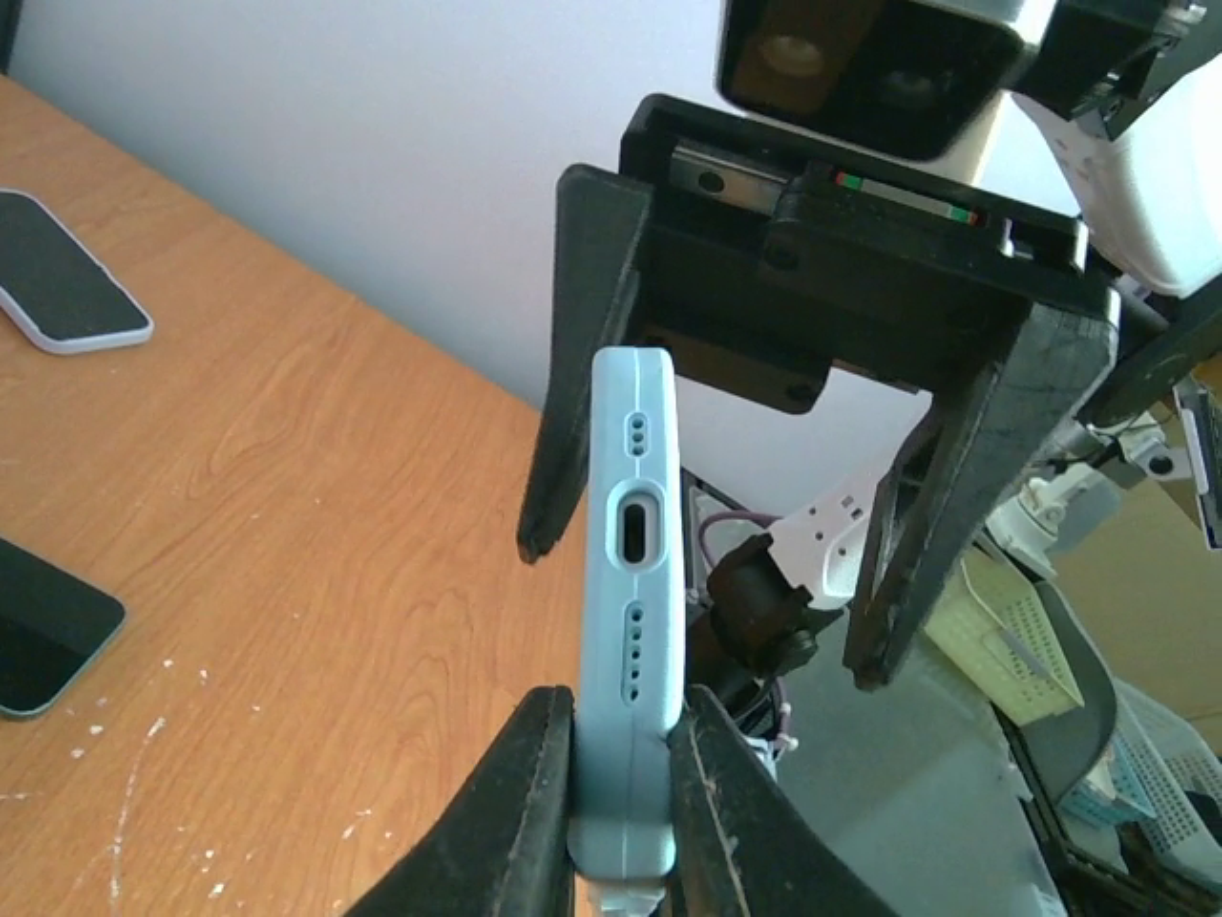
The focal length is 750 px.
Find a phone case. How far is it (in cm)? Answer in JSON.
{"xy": [631, 698], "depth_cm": 8.1}
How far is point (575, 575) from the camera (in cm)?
62.6
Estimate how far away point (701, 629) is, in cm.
56.6
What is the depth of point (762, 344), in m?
0.187
